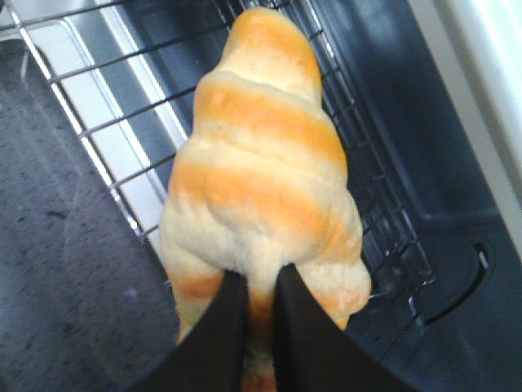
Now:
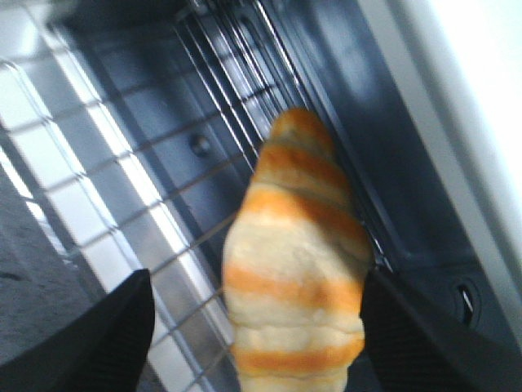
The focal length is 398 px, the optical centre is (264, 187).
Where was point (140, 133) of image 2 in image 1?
[174, 84]
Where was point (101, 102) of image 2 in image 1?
[139, 53]
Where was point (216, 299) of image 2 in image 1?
hidden
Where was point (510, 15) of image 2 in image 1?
out of view
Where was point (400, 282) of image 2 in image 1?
on the gripper
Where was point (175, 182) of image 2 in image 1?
hidden
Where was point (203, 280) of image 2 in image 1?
hidden
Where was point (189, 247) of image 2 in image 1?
hidden
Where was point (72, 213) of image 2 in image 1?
[115, 153]
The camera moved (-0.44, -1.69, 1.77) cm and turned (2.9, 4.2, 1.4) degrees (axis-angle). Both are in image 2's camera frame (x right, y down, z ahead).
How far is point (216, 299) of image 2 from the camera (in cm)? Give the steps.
Same point in image 1: hidden, so can't triangulate
Estimated depth ~ 21.8 cm
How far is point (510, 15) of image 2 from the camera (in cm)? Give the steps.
Same point in image 1: out of view, so can't triangulate
Estimated depth ~ 12.0 cm
